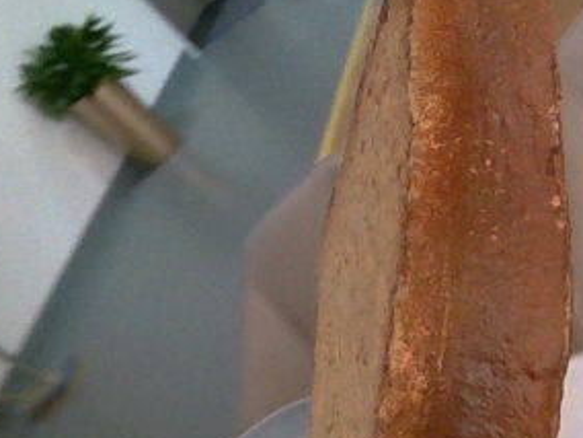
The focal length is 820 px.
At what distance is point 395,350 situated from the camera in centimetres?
7.9

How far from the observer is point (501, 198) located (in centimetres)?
8.4

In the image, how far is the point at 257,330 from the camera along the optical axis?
980mm

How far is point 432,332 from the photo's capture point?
0.079 m

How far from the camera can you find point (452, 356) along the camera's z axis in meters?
0.078

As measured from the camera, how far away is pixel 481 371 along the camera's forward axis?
0.255 feet

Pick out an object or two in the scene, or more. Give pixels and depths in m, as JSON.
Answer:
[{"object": "bread", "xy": [456, 243], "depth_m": 0.082}]

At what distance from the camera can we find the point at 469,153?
8.6cm

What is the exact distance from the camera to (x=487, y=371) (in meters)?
0.078
